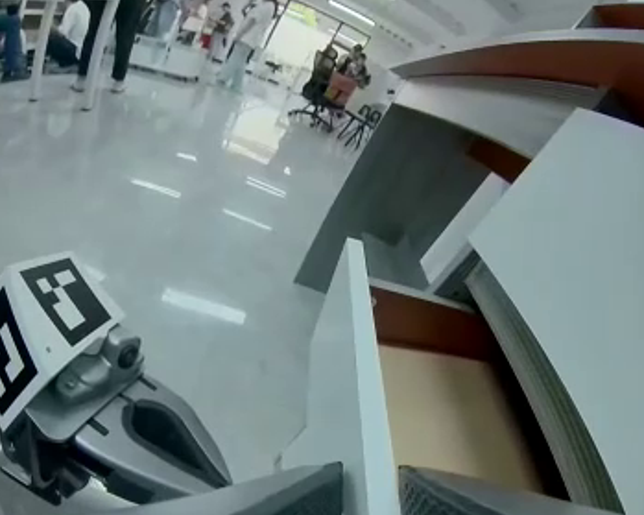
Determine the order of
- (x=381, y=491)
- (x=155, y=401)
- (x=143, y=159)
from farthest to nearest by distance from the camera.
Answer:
(x=143, y=159) → (x=155, y=401) → (x=381, y=491)

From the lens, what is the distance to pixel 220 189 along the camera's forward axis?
1401 mm

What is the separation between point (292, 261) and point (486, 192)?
72.5 centimetres

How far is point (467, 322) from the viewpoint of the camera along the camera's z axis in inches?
8.47

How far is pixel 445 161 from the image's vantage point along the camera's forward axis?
2.422 feet

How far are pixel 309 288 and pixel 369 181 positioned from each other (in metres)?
0.416

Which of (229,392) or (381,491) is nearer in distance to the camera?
(381,491)

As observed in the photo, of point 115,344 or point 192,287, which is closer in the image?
point 115,344

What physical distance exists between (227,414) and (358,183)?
66.5 cm

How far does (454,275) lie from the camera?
210mm

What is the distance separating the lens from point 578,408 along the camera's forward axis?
0.233 feet

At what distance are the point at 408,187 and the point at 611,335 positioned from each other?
760 millimetres

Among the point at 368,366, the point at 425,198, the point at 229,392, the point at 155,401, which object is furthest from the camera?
the point at 425,198

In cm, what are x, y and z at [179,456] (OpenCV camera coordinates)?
(-11.0, 13.5, 16.2)

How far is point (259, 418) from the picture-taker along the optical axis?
1.755 feet

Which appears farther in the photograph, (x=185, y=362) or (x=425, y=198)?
(x=425, y=198)

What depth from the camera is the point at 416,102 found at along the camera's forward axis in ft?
1.688

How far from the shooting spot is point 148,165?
1371mm

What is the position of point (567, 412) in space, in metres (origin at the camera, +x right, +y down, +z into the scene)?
(0.120, 0.070, 0.090)

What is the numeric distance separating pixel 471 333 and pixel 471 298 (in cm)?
3.3

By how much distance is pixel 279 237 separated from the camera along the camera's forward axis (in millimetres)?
1208

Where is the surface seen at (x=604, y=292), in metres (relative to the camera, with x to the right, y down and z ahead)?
(0.118, 0.007, 0.083)

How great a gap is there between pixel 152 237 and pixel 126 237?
8.5 centimetres
